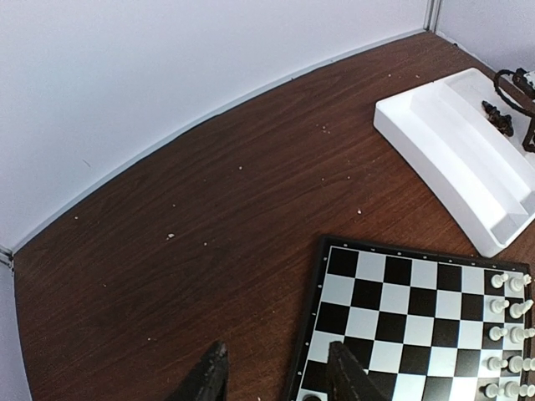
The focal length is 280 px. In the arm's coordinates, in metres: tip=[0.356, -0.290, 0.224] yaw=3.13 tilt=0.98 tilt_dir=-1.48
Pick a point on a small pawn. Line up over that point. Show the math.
Small pawn: pixel (498, 279)
Where the gripper would land: (305, 359)
Offset right in the picture ≈ 0.233 m
Offset up in the picture ≈ 0.059 m
Picture right, in the arm's axes = (cos(yaw), sin(yaw)) = (cos(3.13), sin(3.13)) = (-1.000, 0.012)
Picture up, in the arm's axes = (-sin(yaw), cos(yaw)) = (-0.012, -1.000)
Move = offset right × picture right + offset up × picture up = 0.233 × (-1.000, 0.012) + 0.059 × (-0.012, -1.000) = (-0.234, -0.056) m
New position = tip + move = (0.356, -0.290) + (-0.234, -0.056) = (0.122, -0.346) m
Distance to move = √((-0.234)² + (-0.056)²) = 0.241 m
Lined up before moving (within 0.02 m)? 0.241 ≥ 0.02, so no
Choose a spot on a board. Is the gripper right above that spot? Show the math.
Board: pixel (410, 309)
Where the gripper would land: (305, 359)
Offset right in the picture ≈ 0.114 m
Offset up in the picture ≈ 0.043 m
Picture right, in the arm's axes = (cos(yaw), sin(yaw)) = (cos(3.13), sin(3.13)) = (-1.000, 0.012)
Picture up, in the arm's axes = (-sin(yaw), cos(yaw)) = (-0.012, -1.000)
Move = offset right × picture right + offset up × picture up = 0.114 × (-1.000, 0.012) + 0.043 × (-0.012, -1.000) = (-0.115, -0.042) m
New position = tip + move = (0.356, -0.290) + (-0.115, -0.042) = (0.241, -0.332) m
Distance to move = √((-0.115)² + (-0.042)²) = 0.122 m
Lined up (within 0.02 m)? 0.122 ≥ 0.02, so no
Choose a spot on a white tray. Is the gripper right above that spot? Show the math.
White tray: pixel (478, 170)
Where the gripper would land: (305, 359)
Offset right in the picture ≈ 0.273 m
Offset up in the picture ≈ 0.225 m
Picture right, in the arm's axes = (cos(yaw), sin(yaw)) = (cos(3.13), sin(3.13)) = (-1.000, 0.012)
Picture up, in the arm's axes = (-sin(yaw), cos(yaw)) = (-0.012, -1.000)
Move = offset right × picture right + offset up × picture up = 0.273 × (-1.000, 0.012) + 0.225 × (-0.012, -1.000) = (-0.276, -0.222) m
New position = tip + move = (0.356, -0.290) + (-0.276, -0.222) = (0.080, -0.512) m
Distance to move = √((-0.276)² + (-0.222)²) = 0.354 m
Lined up (within 0.02 m)? 0.354 ≥ 0.02, so no
